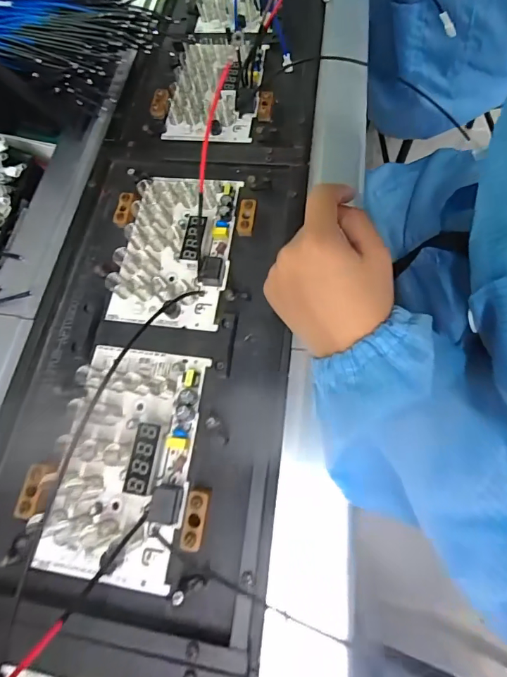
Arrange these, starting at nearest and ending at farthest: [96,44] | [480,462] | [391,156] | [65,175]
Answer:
[480,462] → [96,44] → [65,175] → [391,156]

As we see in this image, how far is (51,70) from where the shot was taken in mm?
315

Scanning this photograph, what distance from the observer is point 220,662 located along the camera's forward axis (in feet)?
0.920

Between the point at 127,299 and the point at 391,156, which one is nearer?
the point at 127,299

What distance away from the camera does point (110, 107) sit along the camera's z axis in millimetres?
339

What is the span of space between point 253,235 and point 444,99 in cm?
62.4

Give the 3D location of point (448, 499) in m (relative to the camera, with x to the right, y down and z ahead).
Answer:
(0.112, 0.084, 0.271)

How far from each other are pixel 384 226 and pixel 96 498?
407 millimetres

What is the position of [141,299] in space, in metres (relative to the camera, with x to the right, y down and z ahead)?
(-0.090, -0.038, 0.340)

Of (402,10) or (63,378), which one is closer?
(63,378)

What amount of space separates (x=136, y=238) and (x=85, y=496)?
186 millimetres

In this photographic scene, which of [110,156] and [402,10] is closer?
[110,156]

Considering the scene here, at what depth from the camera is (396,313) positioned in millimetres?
259

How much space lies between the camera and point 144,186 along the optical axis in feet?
1.144

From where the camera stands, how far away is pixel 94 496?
0.315 metres

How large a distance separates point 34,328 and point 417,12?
2.420ft

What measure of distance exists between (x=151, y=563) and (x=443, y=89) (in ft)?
2.680

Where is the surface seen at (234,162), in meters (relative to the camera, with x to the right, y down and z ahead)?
(-0.017, -0.163, 0.352)

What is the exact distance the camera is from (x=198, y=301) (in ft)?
1.102

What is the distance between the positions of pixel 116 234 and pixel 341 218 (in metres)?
0.211

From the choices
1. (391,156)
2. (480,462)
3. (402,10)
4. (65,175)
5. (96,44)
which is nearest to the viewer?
(480,462)

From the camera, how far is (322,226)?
0.241 metres

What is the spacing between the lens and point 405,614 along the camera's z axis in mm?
876
